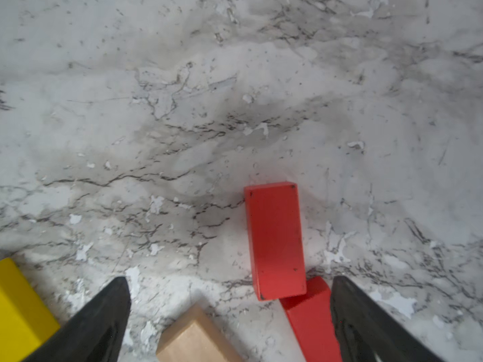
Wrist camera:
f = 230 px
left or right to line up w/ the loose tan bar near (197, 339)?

The loose tan bar near (197, 339)? left.

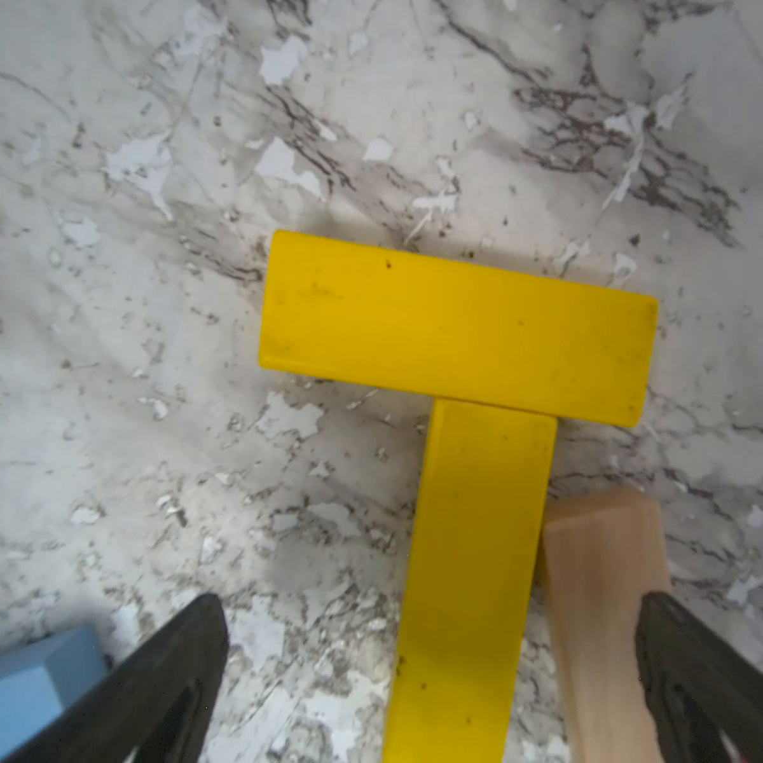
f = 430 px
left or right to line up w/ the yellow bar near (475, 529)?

The yellow bar near (475, 529)? right.

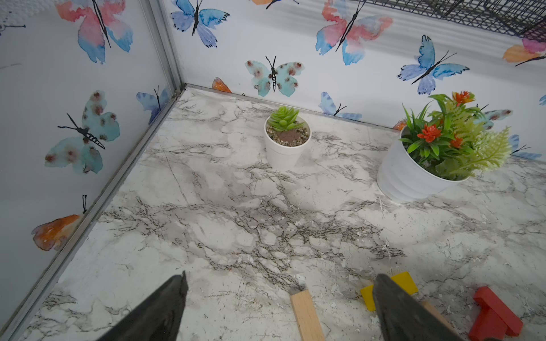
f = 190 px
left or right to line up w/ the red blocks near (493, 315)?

The red blocks near (493, 315)? right.

